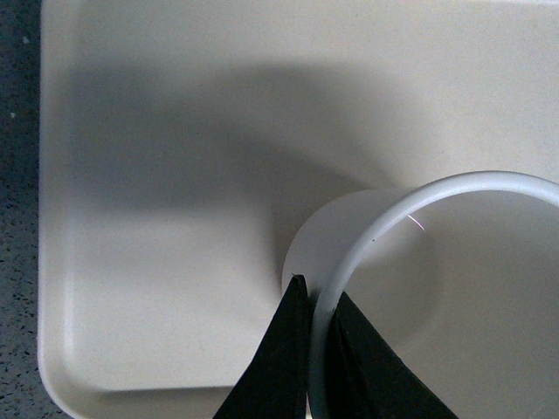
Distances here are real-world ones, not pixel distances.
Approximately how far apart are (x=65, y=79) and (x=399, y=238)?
16.9cm

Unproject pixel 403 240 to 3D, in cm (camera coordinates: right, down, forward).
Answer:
(6.0, 1.3, 16.9)

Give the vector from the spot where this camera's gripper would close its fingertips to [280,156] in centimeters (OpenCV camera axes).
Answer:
(-0.8, -4.8, 6.0)

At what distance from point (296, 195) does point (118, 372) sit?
0.367ft

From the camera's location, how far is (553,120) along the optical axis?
7.00 inches

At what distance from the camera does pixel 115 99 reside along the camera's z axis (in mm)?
155

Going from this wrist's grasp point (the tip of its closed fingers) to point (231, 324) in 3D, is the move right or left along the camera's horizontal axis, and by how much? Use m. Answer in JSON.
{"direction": "left", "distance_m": 0.031}

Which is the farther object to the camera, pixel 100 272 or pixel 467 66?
pixel 467 66

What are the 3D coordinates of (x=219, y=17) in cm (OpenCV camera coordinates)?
(-2.8, -9.1, 16.0)

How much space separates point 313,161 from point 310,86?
0.036m

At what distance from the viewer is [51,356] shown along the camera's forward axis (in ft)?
0.491

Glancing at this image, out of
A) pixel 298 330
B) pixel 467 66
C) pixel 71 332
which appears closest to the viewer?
pixel 298 330

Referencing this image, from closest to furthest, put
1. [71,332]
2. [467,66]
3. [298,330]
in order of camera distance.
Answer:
[298,330], [71,332], [467,66]

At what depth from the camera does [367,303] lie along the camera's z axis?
169 mm

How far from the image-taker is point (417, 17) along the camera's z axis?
17.2 centimetres

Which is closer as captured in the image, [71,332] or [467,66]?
[71,332]

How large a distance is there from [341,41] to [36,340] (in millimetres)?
195

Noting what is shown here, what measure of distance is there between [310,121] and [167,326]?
11.4 centimetres

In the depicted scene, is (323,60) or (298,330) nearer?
(298,330)

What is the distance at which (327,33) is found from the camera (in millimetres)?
166

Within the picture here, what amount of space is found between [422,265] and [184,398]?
0.126 metres

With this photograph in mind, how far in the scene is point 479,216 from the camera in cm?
12.3

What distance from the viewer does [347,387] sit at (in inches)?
2.58

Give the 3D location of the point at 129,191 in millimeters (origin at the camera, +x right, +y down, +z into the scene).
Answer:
(-67, -10, 156)

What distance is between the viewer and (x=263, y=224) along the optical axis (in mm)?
161

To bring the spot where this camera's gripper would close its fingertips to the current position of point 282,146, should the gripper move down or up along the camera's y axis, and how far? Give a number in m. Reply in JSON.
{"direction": "up", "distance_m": 0.053}

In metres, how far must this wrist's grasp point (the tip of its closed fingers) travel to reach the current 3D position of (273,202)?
0.066
